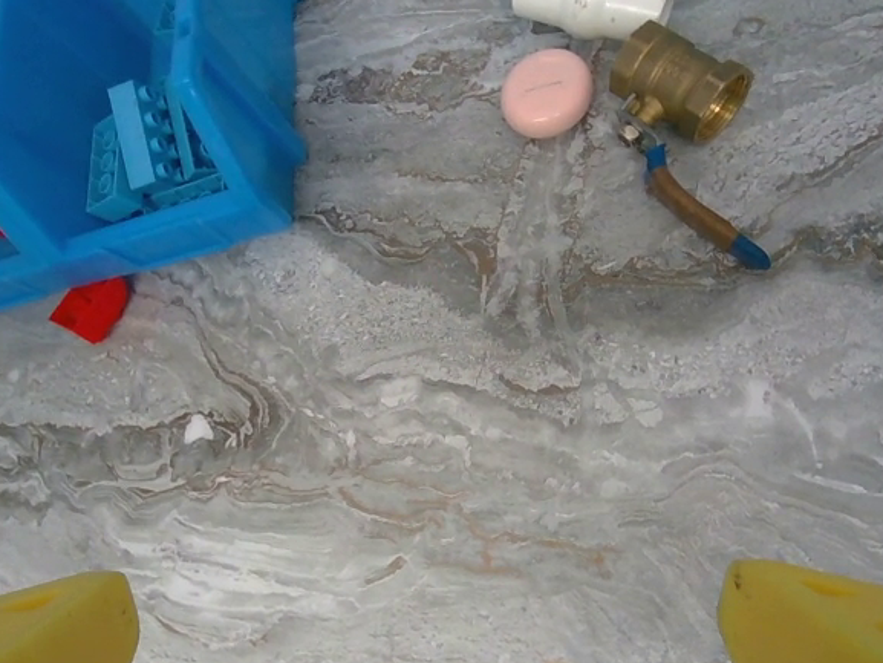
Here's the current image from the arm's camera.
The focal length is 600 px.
The physical width of the red lego at (91, 310) comes out to 3.5 centimetres.
At full length, the brass-coloured valve at (680, 84) measures close to 6.4 centimetres.
Measured across, the pink disc comes to 4.7 centimetres.
Of the two, the pink disc and the blue bin, the one nearest the camera is the pink disc.
Between the red lego at (91, 310) and the brass-coloured valve at (680, 84), the lens is nearest to the brass-coloured valve.
